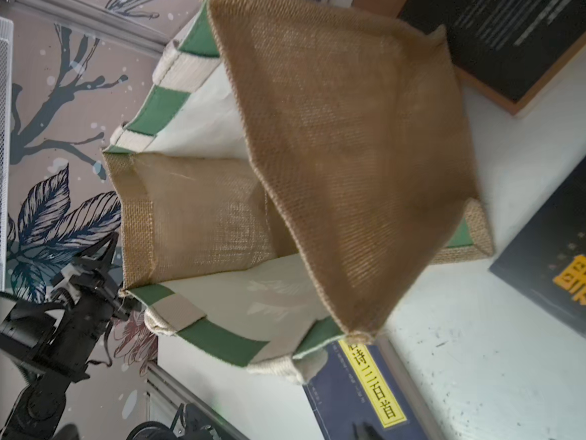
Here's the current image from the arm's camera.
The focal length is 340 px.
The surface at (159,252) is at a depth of 30.6 cm.
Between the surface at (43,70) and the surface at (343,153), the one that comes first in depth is the surface at (343,153).
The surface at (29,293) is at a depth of 59.4 cm.
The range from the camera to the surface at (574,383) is 27.5 cm.
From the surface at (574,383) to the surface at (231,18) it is 31.5 cm.
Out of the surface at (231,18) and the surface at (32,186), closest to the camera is the surface at (231,18).
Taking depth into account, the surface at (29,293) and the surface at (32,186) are 21.0 cm apart.
